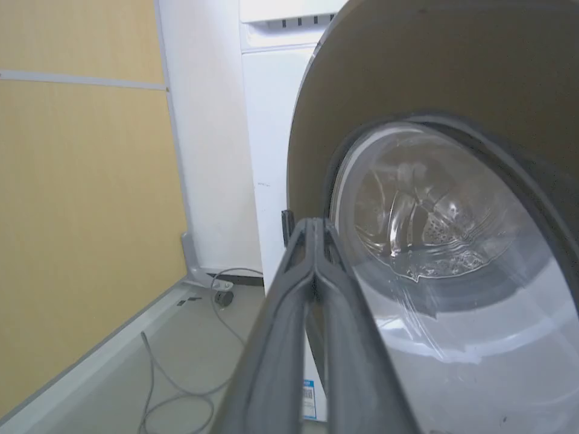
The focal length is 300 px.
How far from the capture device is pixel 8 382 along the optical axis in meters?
0.683

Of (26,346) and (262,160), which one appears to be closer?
(262,160)

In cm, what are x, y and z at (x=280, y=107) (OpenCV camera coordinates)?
(-1.5, -16.1, 43.3)

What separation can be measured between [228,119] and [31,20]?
0.522 metres

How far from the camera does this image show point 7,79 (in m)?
0.636

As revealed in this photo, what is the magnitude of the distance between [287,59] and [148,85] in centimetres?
73.9

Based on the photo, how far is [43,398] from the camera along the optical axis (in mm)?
758

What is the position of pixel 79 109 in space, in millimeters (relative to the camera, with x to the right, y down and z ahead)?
(-538, -276, 785)

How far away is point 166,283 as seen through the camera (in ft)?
3.644

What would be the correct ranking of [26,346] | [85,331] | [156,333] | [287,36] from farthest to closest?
[156,333], [85,331], [26,346], [287,36]

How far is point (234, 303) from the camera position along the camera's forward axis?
1125mm

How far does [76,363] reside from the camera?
32.61 inches

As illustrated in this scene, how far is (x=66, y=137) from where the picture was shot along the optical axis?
2.505 ft

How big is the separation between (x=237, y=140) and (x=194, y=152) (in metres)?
0.177

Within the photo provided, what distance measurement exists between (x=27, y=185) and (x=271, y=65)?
25.28 inches

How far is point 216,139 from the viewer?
1055 mm

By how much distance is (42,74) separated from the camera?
0.694 meters

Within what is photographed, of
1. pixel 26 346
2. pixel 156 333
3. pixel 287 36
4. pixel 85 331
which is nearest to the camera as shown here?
pixel 287 36

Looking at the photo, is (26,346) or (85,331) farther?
(85,331)

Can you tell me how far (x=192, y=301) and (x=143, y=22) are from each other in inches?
38.20

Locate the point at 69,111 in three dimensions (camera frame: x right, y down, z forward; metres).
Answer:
(-0.548, -0.265, 0.765)

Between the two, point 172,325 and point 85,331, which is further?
point 172,325

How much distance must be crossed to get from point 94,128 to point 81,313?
498 millimetres
